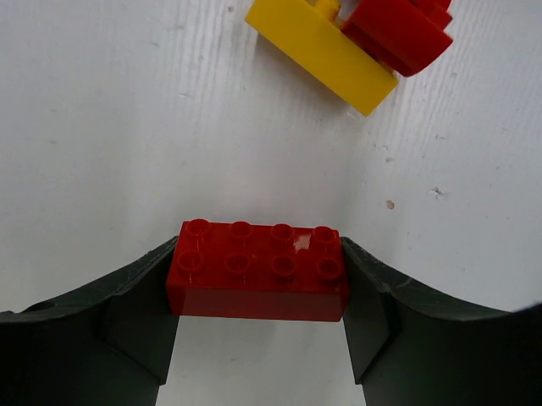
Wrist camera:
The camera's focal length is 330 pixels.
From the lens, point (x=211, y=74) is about 16 cm away.
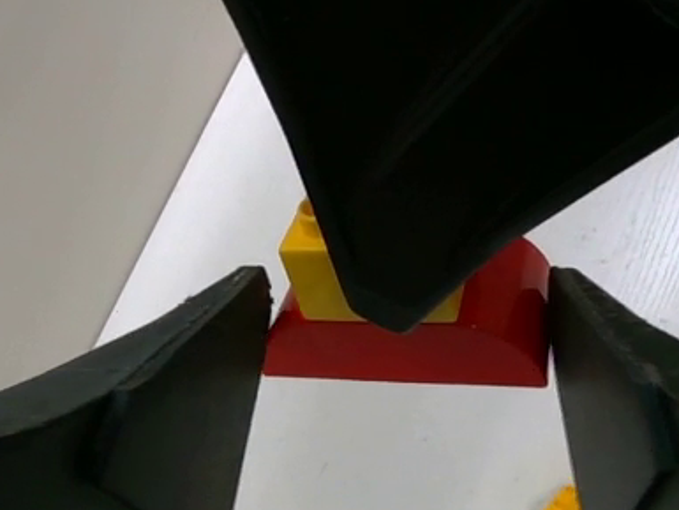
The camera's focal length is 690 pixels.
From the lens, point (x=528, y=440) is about 42 cm away.
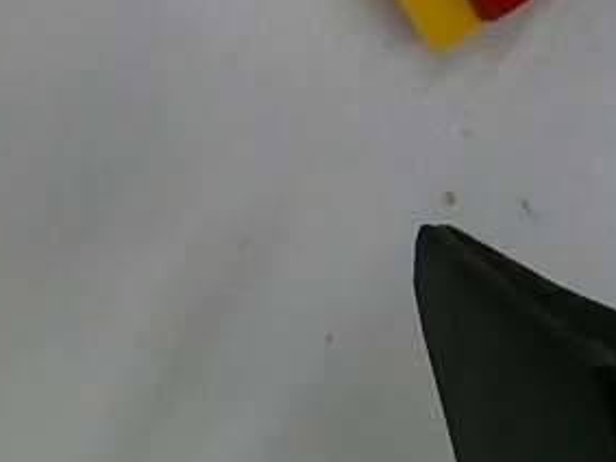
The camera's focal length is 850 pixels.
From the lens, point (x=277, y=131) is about 32 cm away.
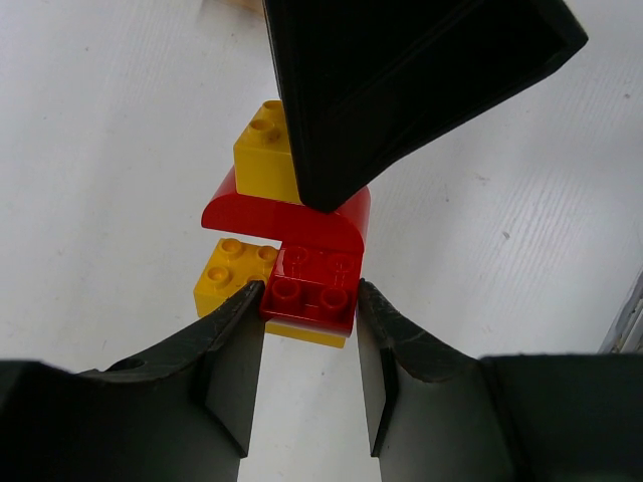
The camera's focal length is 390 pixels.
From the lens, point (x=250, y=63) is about 35 cm away.
